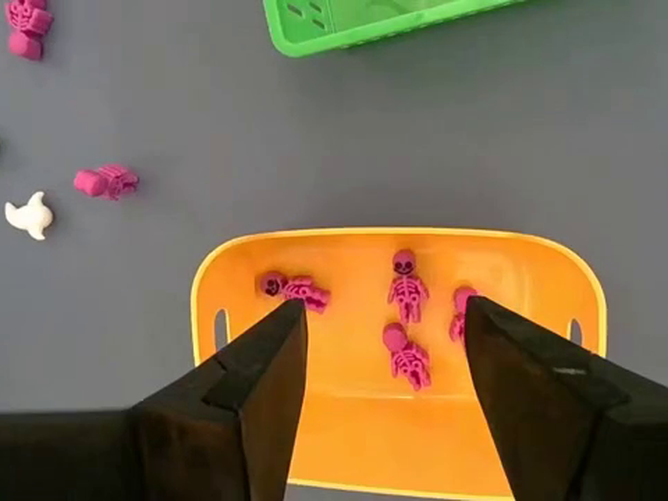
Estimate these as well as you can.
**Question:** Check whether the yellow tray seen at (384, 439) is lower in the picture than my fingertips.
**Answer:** yes

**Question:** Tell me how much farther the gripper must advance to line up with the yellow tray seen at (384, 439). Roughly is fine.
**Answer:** 7 cm

